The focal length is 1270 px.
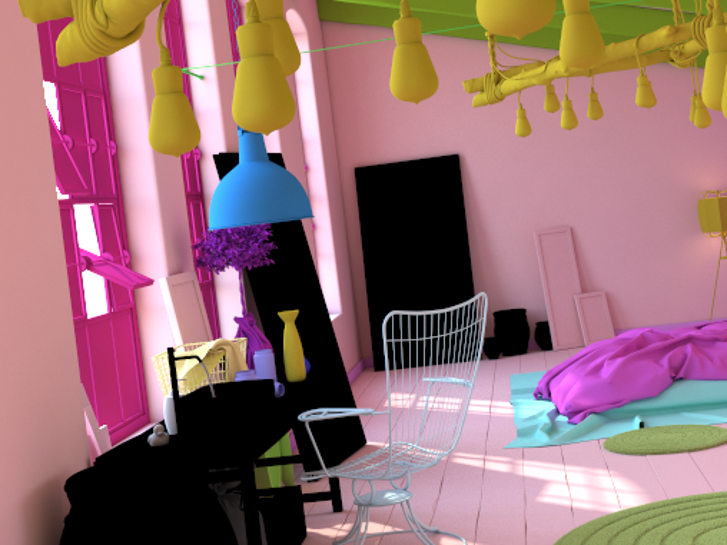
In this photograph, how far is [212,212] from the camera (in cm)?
614

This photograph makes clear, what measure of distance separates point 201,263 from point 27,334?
2.34 m

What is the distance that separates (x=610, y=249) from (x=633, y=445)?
19.0 feet

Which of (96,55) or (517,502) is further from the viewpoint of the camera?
(517,502)

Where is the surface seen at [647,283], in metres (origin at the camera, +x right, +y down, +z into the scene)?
(3.04, 0.12, 13.58)

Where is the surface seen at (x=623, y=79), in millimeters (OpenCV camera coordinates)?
(2778, -2066, 13468)

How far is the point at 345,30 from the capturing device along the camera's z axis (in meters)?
13.8

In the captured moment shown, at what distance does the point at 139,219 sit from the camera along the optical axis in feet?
22.3

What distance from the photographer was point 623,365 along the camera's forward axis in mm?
9192

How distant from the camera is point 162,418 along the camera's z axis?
6852 mm

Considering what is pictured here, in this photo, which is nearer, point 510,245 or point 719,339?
point 719,339

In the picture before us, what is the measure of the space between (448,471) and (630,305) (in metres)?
6.07

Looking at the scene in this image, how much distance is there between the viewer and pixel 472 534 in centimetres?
649

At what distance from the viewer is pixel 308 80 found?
505 inches

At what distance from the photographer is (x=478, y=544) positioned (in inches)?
248

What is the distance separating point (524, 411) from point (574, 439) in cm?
137

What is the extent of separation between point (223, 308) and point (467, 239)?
5.40 metres

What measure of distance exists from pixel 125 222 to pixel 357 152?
724 centimetres

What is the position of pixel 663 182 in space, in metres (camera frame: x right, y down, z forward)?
(3.20, -0.96, 13.49)

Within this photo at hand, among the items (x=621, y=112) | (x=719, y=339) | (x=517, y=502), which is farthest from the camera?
(x=621, y=112)

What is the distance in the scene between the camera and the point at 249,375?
6.09 metres

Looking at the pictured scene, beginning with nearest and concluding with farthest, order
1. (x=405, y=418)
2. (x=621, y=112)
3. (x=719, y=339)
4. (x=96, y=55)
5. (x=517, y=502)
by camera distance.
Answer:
(x=96, y=55) < (x=517, y=502) < (x=719, y=339) < (x=405, y=418) < (x=621, y=112)
